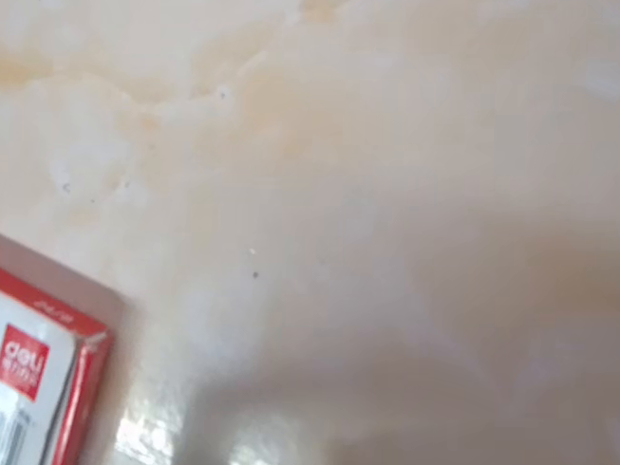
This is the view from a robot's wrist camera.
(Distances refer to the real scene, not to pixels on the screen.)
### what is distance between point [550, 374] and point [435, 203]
1.1 inches or so.

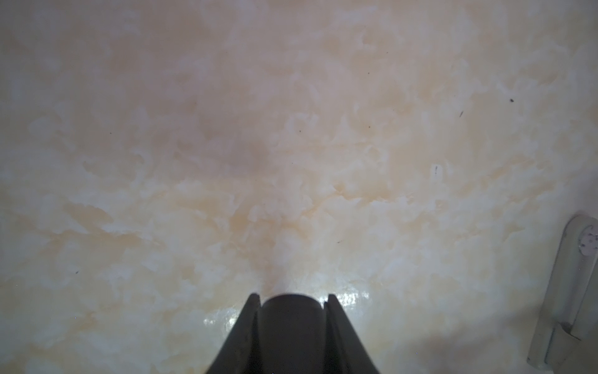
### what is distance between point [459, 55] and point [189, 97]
8.3 inches or so.

